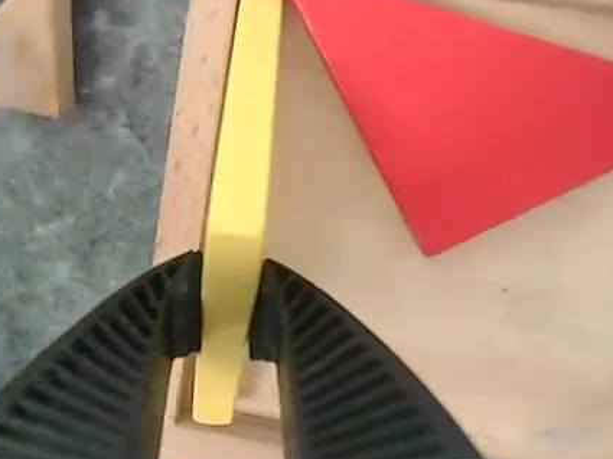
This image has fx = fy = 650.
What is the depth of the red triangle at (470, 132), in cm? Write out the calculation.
True size ≈ 4.8 cm
Endpoints: (432, 255), (502, 29)
Apparent size = √((502 − 432)² + (255 − 29)²) = 237 px
Distance from the camera = focal length × true size ÷ apparent size = 650 × 4.8 ÷ 237 = 13.2 cm
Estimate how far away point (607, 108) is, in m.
0.130
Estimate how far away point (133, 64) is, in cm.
14.8
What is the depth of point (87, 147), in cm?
15.0
